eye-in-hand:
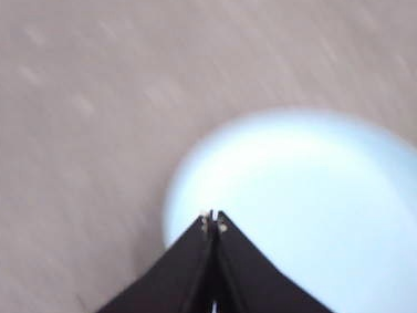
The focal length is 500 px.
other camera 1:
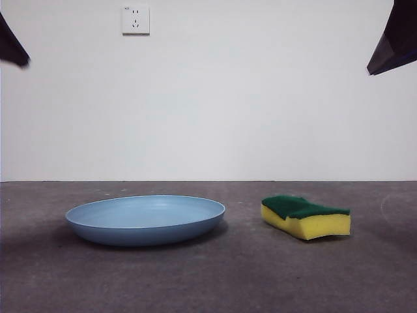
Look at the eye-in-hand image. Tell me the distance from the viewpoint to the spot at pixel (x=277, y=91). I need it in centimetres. 47.1 centimeters
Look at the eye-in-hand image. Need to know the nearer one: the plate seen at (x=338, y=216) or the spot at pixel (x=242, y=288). the spot at pixel (x=242, y=288)
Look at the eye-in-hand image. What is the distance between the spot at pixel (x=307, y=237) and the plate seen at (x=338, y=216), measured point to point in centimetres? 3.0 centimeters
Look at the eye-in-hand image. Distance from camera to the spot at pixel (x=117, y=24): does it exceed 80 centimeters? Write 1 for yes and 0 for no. 0
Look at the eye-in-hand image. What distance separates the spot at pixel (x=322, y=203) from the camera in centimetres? 37.0 centimeters
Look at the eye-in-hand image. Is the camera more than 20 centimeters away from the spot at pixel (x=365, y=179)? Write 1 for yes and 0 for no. 1
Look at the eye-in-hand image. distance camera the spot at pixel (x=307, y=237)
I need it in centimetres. 35.2 centimeters
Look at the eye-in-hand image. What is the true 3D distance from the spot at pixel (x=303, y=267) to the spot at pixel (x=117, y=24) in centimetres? 36.5 centimeters
